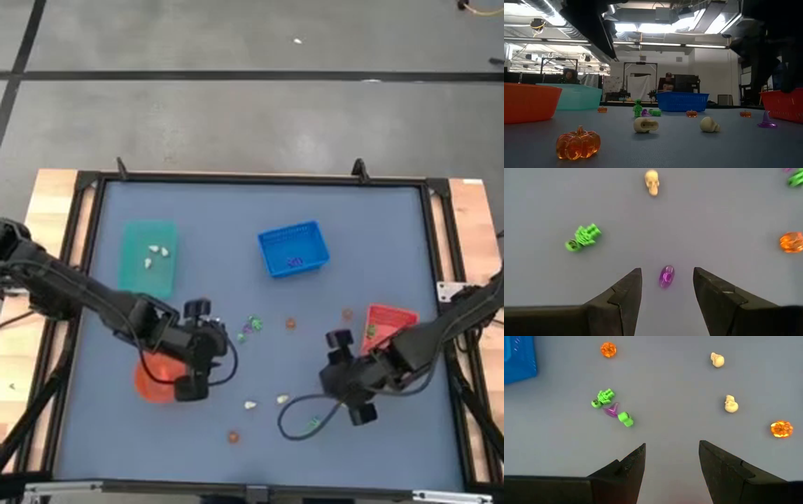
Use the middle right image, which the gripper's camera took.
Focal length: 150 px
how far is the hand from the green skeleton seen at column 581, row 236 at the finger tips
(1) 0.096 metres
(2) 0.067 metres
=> 1
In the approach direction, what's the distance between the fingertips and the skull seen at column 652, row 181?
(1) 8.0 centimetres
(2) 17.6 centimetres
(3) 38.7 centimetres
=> 1
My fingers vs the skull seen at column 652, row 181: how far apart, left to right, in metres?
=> 0.012 metres to the left
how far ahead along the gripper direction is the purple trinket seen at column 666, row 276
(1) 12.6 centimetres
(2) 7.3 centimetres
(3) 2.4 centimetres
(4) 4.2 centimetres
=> 4
